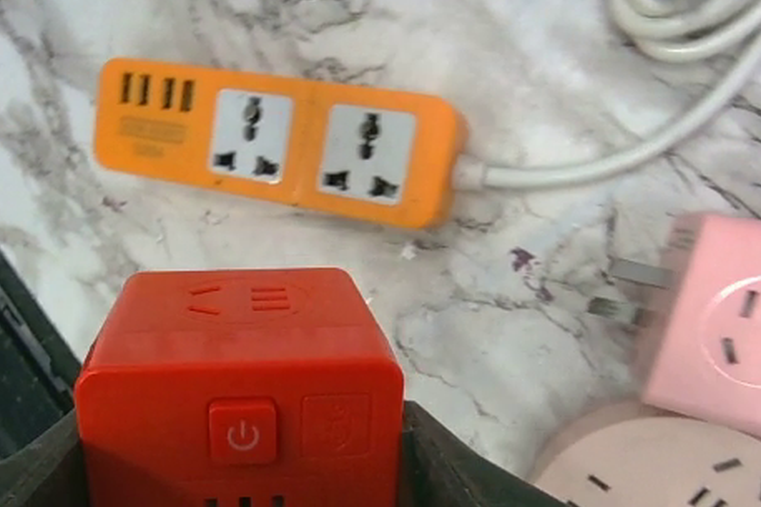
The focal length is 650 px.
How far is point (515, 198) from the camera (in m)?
0.258
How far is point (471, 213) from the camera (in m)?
0.265
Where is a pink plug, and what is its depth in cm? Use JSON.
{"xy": [723, 323], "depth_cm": 18.5}
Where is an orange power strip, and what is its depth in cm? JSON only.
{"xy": [336, 148], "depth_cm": 25.1}
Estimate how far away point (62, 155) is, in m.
0.342
